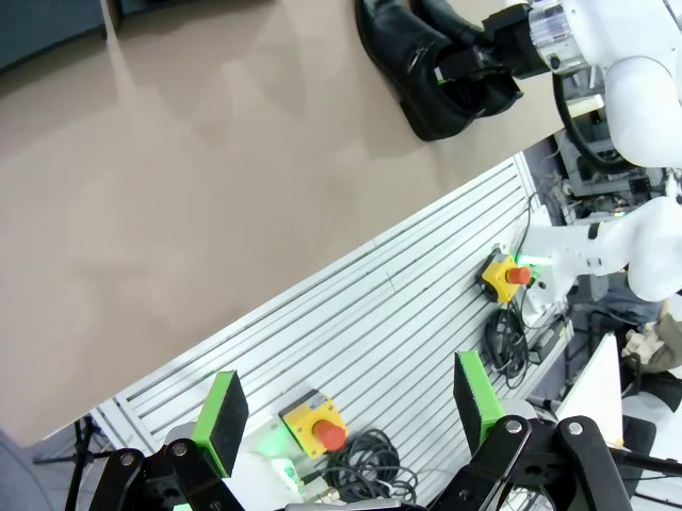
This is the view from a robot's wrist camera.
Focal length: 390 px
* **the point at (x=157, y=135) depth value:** 36.3 cm
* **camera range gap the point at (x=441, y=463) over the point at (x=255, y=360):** 19.9 cm
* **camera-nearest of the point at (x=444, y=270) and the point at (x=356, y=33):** the point at (x=356, y=33)
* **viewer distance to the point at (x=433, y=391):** 73.8 cm
